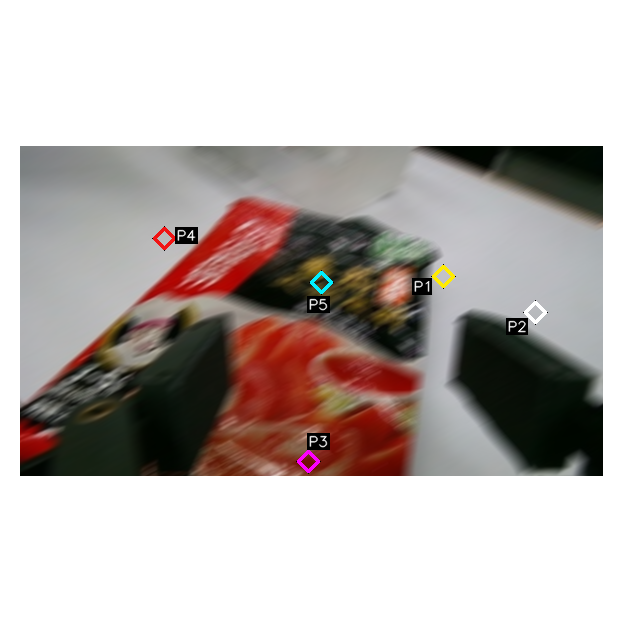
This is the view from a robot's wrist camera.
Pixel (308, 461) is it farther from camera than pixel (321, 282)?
no
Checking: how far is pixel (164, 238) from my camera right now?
about 0.240 m
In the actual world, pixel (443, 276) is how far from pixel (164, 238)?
about 0.219 m
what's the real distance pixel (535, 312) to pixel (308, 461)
about 0.219 m
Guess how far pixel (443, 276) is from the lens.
about 0.251 m
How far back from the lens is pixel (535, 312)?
about 0.235 m
